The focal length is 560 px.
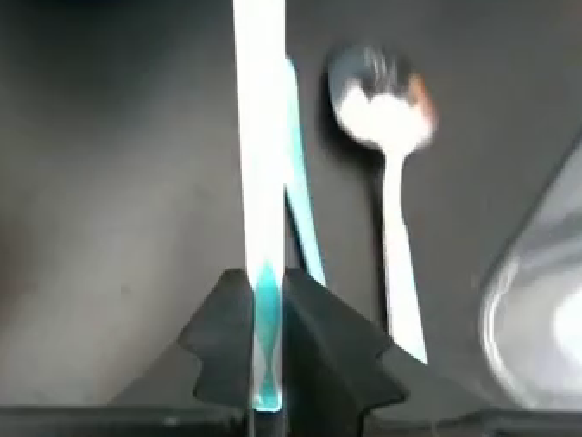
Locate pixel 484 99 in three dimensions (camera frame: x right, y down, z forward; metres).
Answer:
(0.081, -0.051, 0.249)

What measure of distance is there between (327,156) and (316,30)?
58 mm

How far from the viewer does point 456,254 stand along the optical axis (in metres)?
0.223

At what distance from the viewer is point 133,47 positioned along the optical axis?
0.215m

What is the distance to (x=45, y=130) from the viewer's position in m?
0.195

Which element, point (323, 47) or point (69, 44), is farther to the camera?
point (323, 47)

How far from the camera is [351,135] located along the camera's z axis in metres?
0.224

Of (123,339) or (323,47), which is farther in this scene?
(323,47)

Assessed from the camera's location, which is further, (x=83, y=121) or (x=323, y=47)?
(x=323, y=47)

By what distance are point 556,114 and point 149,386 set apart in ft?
0.792

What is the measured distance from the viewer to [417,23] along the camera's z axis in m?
0.253

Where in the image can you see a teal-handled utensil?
(258, 139)

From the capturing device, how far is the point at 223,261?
19.8 centimetres

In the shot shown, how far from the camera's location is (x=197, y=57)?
8.69 inches

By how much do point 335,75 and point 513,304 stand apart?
0.364 feet

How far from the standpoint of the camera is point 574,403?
0.215 metres

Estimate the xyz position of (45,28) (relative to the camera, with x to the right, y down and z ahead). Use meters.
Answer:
(-0.097, -0.075, 0.207)

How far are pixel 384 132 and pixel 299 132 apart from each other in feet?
0.110
